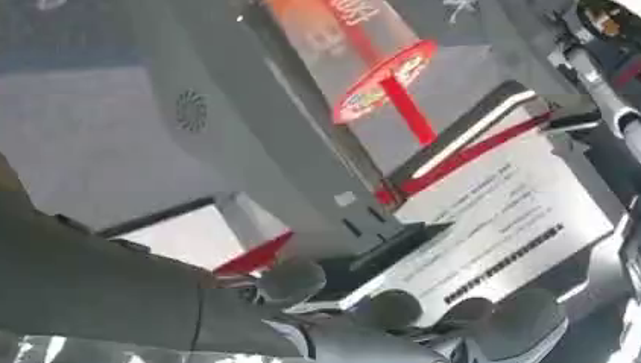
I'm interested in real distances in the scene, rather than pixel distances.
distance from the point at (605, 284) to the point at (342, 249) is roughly 5.28 metres
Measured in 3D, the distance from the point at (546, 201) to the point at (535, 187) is 0.16 metres.
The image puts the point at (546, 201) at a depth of 5.96 metres.
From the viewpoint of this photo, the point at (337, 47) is 0.45 metres away.
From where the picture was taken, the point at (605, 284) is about 5.86 metres away.
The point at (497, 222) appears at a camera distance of 6.06 metres.
